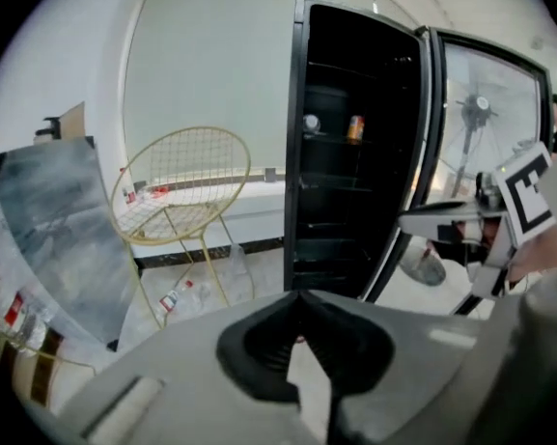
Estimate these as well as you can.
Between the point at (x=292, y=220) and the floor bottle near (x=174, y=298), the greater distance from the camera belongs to the floor bottle near (x=174, y=298).
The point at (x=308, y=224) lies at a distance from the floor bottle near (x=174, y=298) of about 75 centimeters.
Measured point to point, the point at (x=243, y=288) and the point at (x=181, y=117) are 101 centimeters apart.
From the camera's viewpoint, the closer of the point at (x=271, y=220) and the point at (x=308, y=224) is the point at (x=308, y=224).
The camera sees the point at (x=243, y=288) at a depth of 72 centimeters.
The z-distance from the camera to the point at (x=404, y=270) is 70 centimeters.
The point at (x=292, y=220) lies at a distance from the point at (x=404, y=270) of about 87 centimeters.
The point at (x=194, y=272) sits 80 centimeters from the camera.
